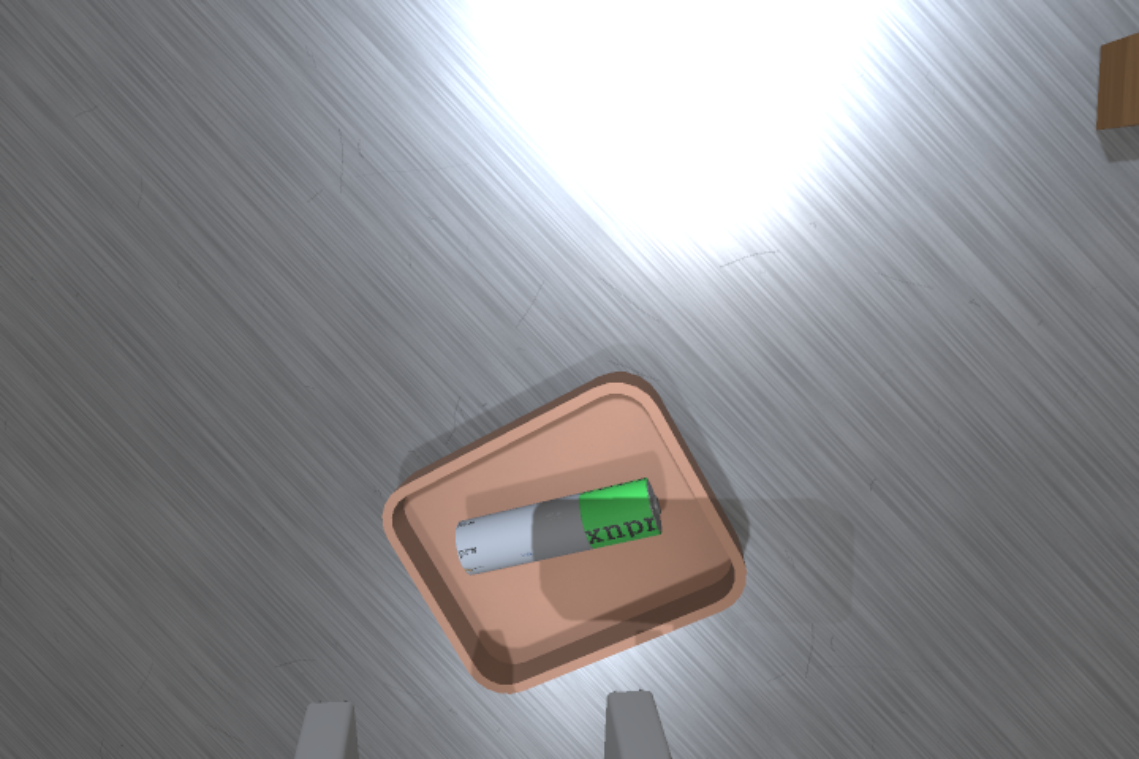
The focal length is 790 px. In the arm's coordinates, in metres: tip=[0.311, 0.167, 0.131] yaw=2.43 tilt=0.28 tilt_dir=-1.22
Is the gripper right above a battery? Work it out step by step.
Battery: at (559, 527)
Where the gripper would land: (578, 461)
Error right in the picture ≈ -0.003 m
Error up in the picture ≈ -0.016 m
Picture right, in the arm's axes = (cos(yaw), sin(yaw)) = (cos(2.43), sin(2.43)) = (-0.757, 0.653)
Picture up, in the arm's axes = (-sin(yaw), cos(yaw)) = (-0.653, -0.757)
Move = error right × picture right + error up × picture up = -0.003 × (-0.757, 0.653) + (-0.016) × (-0.653, -0.757) = (0.013, 0.010) m
Target = tip + move = (0.311, 0.167) + (0.013, 0.010) = (0.324, 0.177) m
Length of the move = √(0.013² + 0.010²) = 0.016 m
Lined up (within 0.02 m)? 0.016 < 0.02, so yes
